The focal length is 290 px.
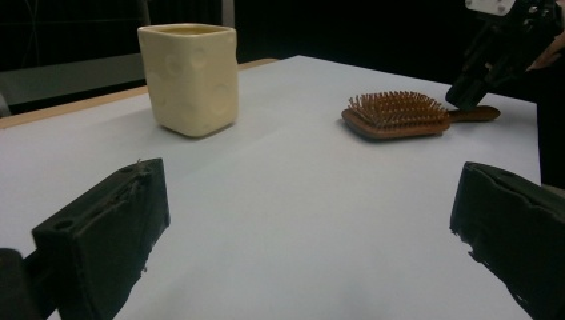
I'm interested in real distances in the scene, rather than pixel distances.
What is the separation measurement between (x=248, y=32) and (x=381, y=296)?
1549mm

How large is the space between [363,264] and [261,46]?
1.48 meters

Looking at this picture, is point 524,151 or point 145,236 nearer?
point 145,236

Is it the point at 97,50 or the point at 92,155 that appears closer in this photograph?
the point at 92,155

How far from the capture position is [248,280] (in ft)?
0.58

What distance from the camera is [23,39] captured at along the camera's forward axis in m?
1.34

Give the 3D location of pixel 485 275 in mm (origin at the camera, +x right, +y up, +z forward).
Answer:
(134, -76, 189)

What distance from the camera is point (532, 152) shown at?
34.1cm

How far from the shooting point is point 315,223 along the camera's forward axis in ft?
0.73

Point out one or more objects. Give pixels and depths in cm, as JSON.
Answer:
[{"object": "brush", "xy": [400, 114], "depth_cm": 34.9}, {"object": "cup", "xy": [189, 76], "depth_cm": 28.5}]

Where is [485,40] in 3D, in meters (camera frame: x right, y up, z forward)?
(0.257, 0.152, 0.363)

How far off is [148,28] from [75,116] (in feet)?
0.54

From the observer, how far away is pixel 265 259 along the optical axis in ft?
0.63

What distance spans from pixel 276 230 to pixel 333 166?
0.356 ft

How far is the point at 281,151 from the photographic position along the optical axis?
1.032 ft

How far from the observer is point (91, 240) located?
6.0cm

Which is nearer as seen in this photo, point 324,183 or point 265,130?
point 324,183

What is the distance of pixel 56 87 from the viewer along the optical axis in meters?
1.46
